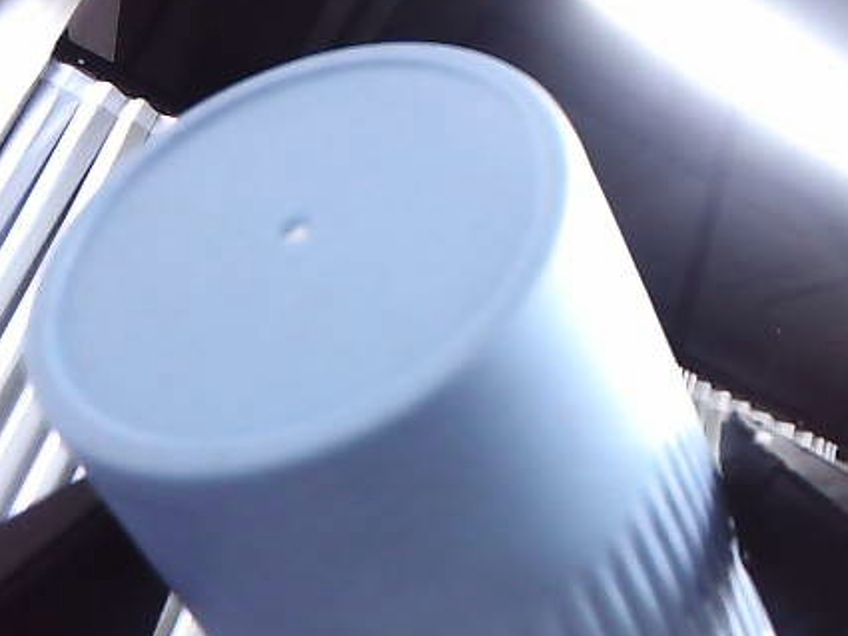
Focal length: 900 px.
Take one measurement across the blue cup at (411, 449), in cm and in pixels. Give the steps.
Real span ≈ 6.0 cm
Edges: (151, 563), (663, 341)
Span in pixels = √((663 − 151)² + (563 − 341)²) = 558 px
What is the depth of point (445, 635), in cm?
9.0
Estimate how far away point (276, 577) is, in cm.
8.6
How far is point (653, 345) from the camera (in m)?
0.103
